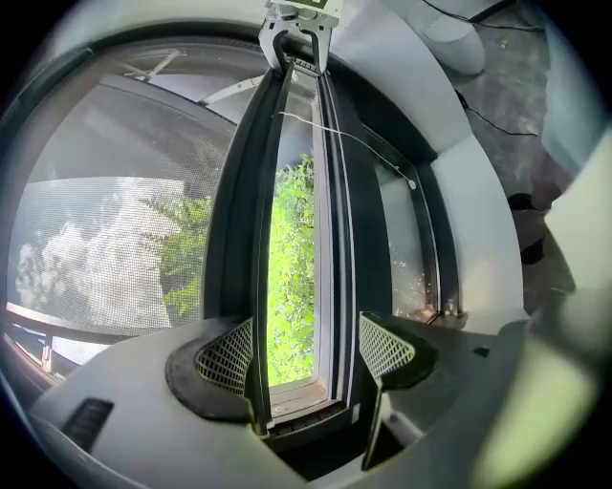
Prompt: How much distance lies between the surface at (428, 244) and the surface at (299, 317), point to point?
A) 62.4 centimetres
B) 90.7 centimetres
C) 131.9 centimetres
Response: A) 62.4 centimetres

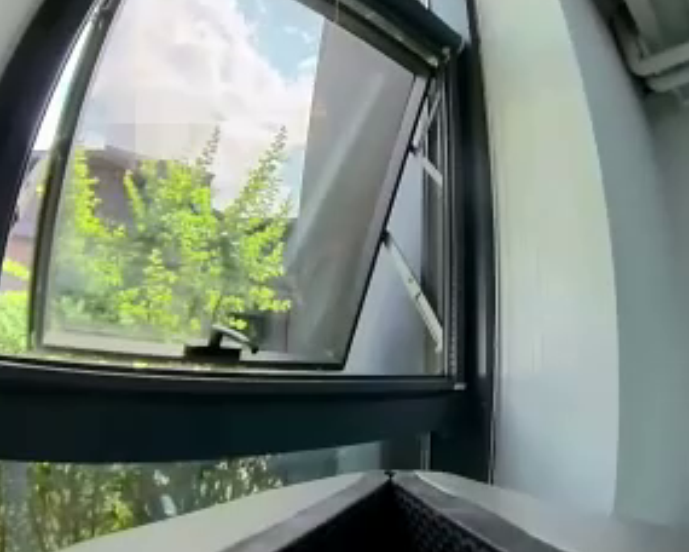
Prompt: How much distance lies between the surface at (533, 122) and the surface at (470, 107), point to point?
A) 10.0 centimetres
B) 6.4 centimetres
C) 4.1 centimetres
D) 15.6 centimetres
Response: D) 15.6 centimetres

